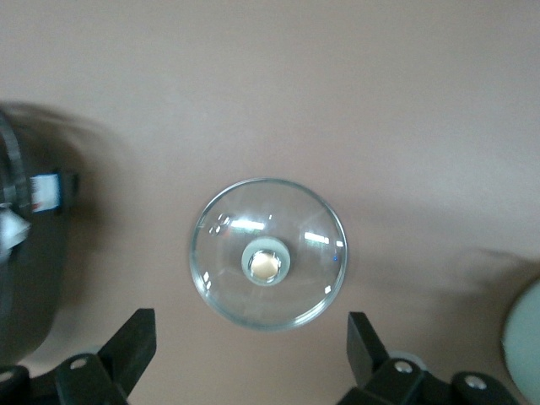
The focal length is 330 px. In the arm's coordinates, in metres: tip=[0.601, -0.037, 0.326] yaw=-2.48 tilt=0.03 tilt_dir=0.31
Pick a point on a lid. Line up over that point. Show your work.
Lid: pixel (268, 252)
Spot straight below the gripper: (271, 229)
Gap right in the image ≈ -0.004 m
Gap up in the image ≈ -0.028 m
Image right, in the arm's axes = (cos(yaw), sin(yaw)) = (cos(-2.48), sin(-2.48)) = (-0.789, -0.614)
Image up, in the arm's axes = (-sin(yaw), cos(yaw)) = (0.614, -0.789)
Move = gap right × image right + gap up × image up = -0.004 × (-0.789, -0.614) + (-0.028) × (0.614, -0.789) = (-0.014, 0.025) m
Goal = tip + move = (0.601, -0.037) + (-0.014, 0.025) = (0.587, -0.012) m
Distance to move = √((-0.014)² + 0.025²) = 0.029 m
Lined up to begin with (within 0.02 m)? 0.029 ≥ 0.02, so no
